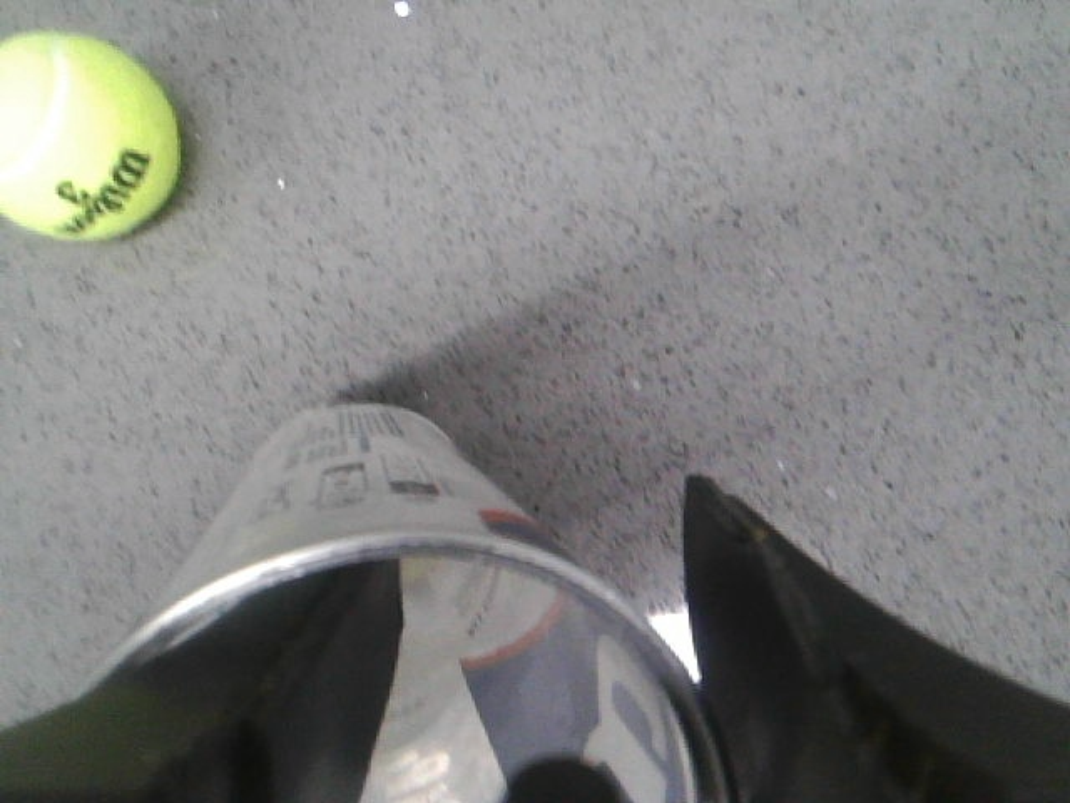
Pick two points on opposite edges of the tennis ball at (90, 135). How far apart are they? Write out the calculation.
Real span: about 6.5 cm
Endpoints: (90, 39), (90, 238)
Span in pixels = 238 - 39 = 199 px
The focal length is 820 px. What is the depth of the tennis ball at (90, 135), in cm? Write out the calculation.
Distance = focal length * real span / span in pixels = 820 * 6.5 / 199 = 26.8 cm
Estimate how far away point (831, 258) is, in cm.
30.5
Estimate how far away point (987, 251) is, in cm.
30.3
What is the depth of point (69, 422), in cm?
30.2
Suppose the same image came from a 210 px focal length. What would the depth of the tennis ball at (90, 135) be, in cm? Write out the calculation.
Distance = focal length * real span / span in pixels = 210 * 6.5 / 199 = 6.9 cm
